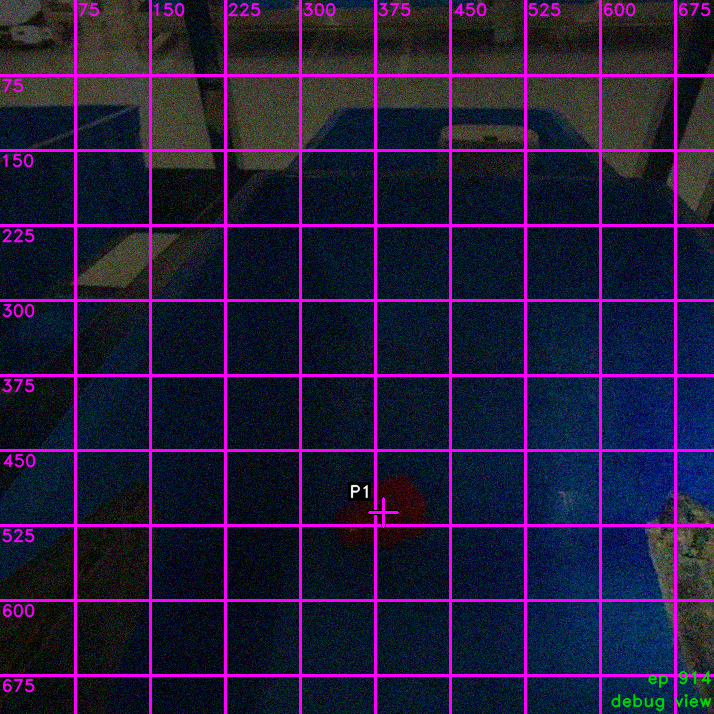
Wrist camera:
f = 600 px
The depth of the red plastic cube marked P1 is 39.4 cm.
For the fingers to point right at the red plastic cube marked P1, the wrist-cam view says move down.
